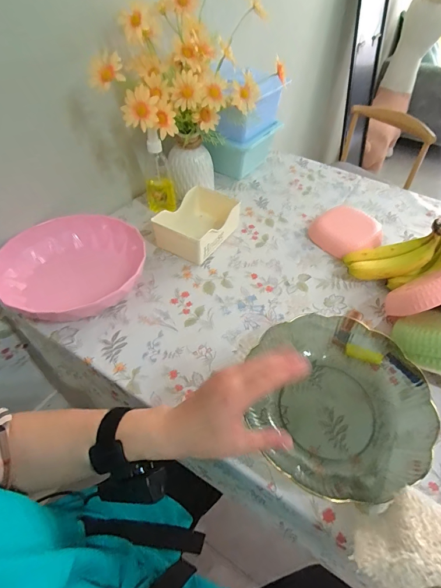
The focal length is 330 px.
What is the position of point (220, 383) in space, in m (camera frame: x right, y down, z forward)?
(0.002, 0.095, 0.357)

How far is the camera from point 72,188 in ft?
2.449

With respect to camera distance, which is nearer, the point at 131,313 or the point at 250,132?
the point at 131,313

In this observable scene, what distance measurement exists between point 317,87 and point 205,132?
3.977 ft

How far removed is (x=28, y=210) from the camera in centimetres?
76.1

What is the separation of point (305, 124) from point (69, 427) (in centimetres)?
167.5

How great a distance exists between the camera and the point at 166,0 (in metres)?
0.569

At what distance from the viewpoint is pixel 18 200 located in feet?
2.414

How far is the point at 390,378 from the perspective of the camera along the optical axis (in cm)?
47.9

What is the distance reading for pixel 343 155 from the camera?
5.342 feet

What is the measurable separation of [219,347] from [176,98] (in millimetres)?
439

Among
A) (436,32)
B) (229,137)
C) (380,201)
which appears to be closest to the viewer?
(229,137)

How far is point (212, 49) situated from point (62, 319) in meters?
0.531

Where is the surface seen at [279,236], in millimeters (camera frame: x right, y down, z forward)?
(131, -126, 716)

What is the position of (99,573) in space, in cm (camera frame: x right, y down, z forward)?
(-12.0, 28.3, 35.6)

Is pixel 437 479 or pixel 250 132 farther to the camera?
pixel 250 132

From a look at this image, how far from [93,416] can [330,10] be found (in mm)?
1767

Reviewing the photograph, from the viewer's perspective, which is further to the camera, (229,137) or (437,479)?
(229,137)

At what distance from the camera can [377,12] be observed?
4.860 feet

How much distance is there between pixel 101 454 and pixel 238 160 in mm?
683

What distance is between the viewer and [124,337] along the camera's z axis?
0.543 metres

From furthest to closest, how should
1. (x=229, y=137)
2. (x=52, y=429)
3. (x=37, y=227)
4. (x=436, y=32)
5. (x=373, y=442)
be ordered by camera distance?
1. (x=436, y=32)
2. (x=229, y=137)
3. (x=37, y=227)
4. (x=373, y=442)
5. (x=52, y=429)

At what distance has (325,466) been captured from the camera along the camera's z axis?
1.338 feet
